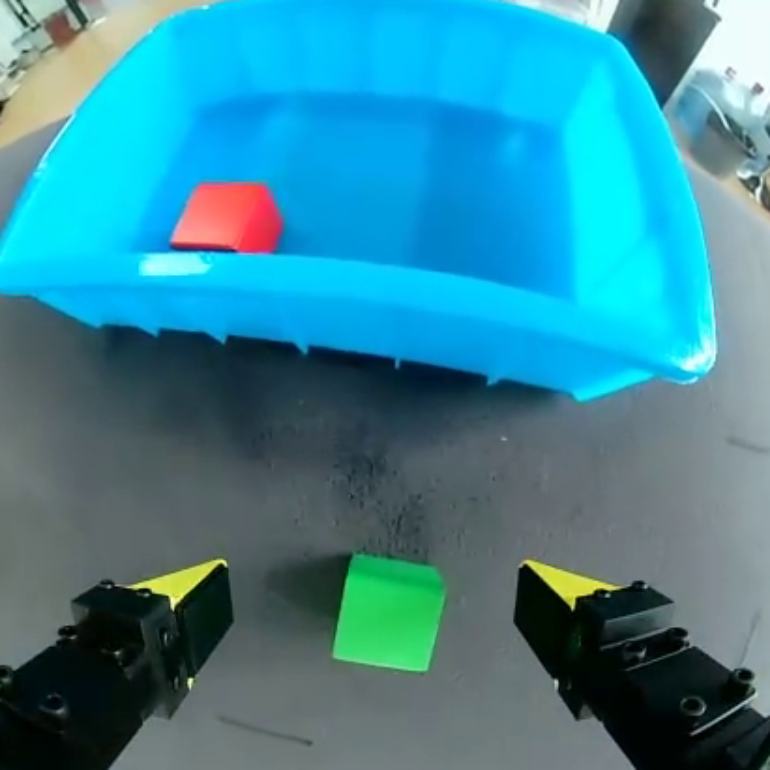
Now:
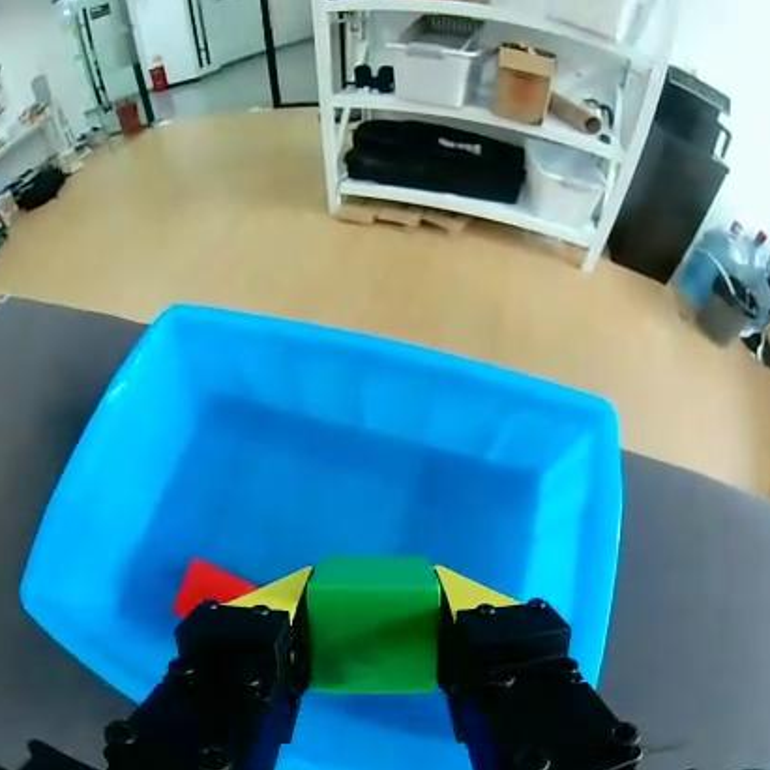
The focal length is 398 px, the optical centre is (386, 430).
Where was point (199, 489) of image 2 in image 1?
[195, 179]
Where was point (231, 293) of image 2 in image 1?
hidden
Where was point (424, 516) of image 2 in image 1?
[444, 158]
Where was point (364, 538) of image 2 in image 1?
[383, 177]
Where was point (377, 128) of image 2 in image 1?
out of view
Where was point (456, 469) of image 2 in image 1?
[470, 125]
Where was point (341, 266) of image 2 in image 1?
hidden
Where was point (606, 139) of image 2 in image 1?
out of view
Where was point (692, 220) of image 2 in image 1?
[682, 56]
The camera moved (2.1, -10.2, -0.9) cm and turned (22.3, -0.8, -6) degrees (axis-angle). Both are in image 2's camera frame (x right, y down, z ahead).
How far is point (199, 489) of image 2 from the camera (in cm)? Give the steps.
Same point in image 1: (195, 179)
Lens distortion: too large to triangulate
Estimated depth ~ 20.5 cm
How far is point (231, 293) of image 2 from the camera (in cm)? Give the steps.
Same point in image 1: hidden, so can't triangulate
Estimated depth ~ 128.4 cm
